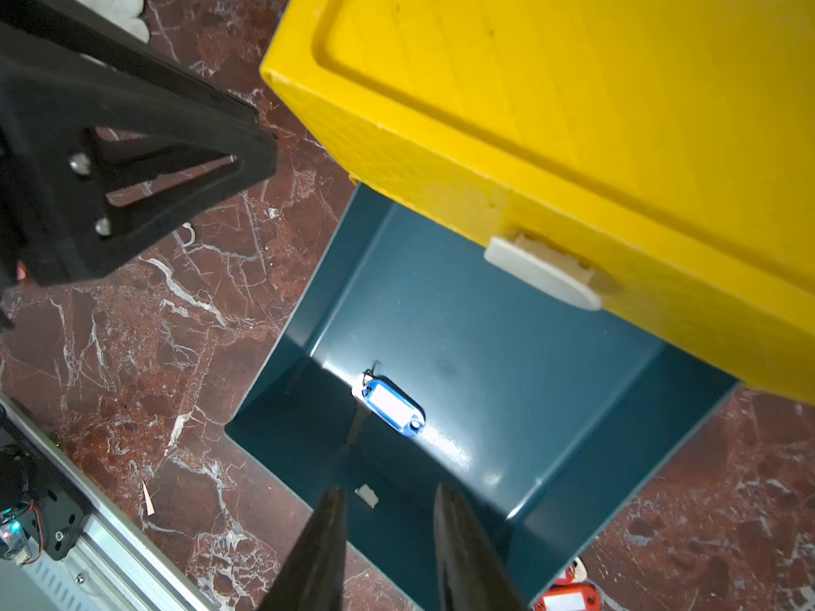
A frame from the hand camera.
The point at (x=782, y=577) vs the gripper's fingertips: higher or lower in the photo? lower
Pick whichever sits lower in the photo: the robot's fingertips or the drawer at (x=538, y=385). the robot's fingertips
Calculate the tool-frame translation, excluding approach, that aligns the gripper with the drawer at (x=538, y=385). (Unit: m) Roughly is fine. right: 0.09 metres, down: 0.05 metres
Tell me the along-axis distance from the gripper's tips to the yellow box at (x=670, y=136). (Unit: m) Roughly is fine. 0.02 metres
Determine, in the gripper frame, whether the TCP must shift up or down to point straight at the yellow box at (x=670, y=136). up
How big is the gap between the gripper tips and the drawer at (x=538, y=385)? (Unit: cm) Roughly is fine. 15 centimetres
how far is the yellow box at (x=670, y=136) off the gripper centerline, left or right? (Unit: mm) right: 59 millimetres
